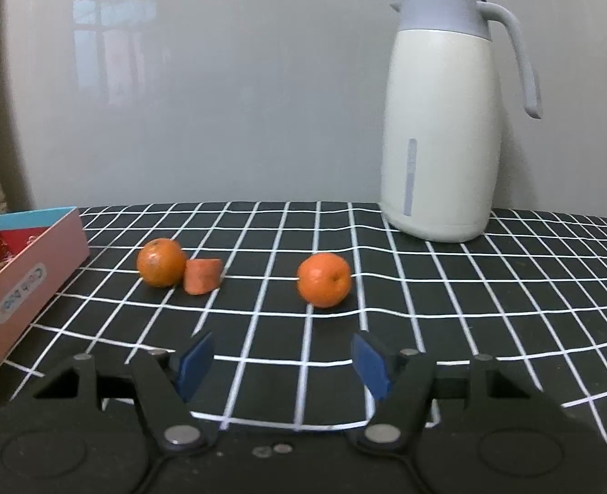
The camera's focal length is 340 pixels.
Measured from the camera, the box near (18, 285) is 8 in away.
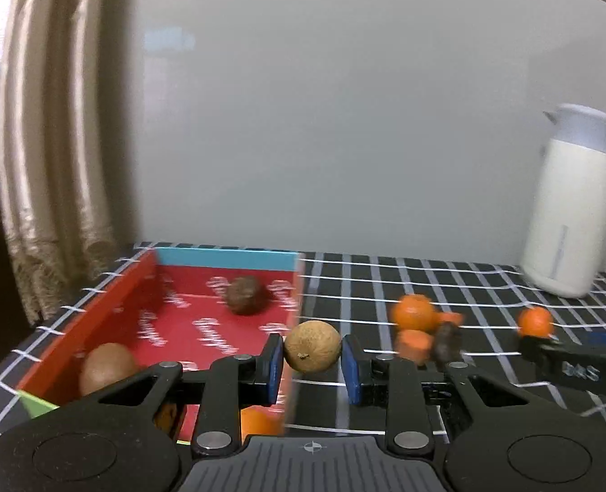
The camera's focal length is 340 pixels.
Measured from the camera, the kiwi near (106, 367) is 7 in away.
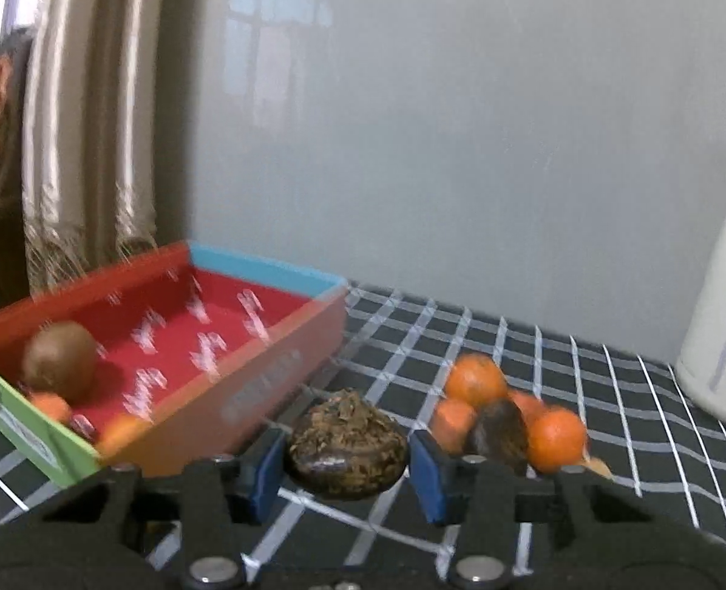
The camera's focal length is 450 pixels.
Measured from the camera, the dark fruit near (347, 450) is 4 in away.
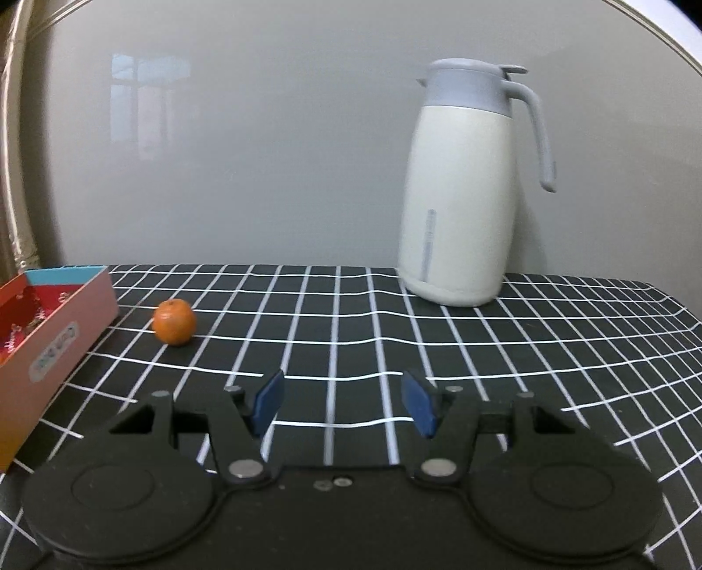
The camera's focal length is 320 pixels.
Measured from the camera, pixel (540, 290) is 15 in away.
